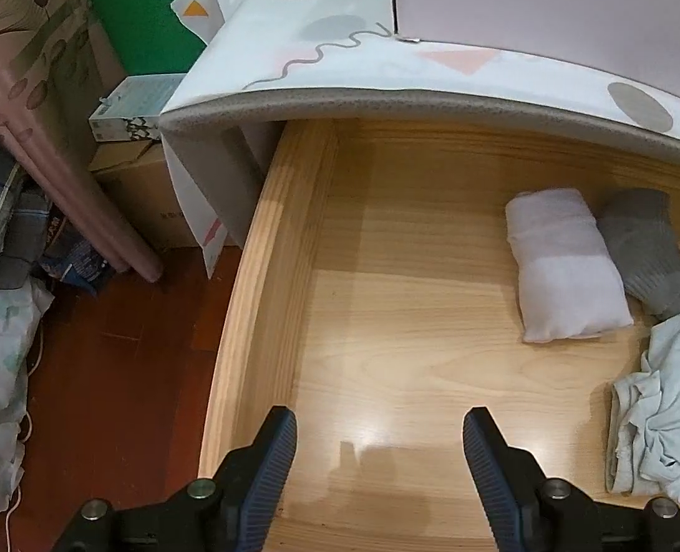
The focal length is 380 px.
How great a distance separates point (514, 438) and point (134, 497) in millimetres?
618

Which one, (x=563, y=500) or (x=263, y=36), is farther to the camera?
(x=263, y=36)

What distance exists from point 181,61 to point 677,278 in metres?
0.682

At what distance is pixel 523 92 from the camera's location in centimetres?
11.7

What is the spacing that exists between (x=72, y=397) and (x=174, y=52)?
0.652 meters

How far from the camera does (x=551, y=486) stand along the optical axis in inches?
2.55

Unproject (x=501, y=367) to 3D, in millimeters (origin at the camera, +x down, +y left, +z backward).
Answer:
(53, -94, -205)

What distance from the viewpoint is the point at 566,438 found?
7.04 inches

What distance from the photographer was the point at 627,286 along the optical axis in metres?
0.190

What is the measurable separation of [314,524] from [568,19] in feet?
0.897

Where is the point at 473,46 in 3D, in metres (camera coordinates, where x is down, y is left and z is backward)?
(-0.098, -0.053, -0.133)

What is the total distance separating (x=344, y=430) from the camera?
0.668 feet

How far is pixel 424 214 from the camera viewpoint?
25.9 cm

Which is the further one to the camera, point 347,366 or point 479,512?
point 347,366

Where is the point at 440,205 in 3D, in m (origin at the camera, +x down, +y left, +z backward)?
(-0.051, -0.070, -0.261)

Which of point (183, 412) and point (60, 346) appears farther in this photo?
point (60, 346)

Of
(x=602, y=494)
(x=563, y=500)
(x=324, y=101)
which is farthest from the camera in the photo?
(x=602, y=494)

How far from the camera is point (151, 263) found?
1.987ft

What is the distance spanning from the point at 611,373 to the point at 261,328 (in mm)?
209

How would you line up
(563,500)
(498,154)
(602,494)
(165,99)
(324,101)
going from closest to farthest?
(563,500) < (324,101) < (602,494) < (498,154) < (165,99)

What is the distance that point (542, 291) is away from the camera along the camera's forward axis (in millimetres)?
192

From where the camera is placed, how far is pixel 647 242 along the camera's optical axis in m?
0.185

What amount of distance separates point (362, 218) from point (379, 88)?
14.3 centimetres
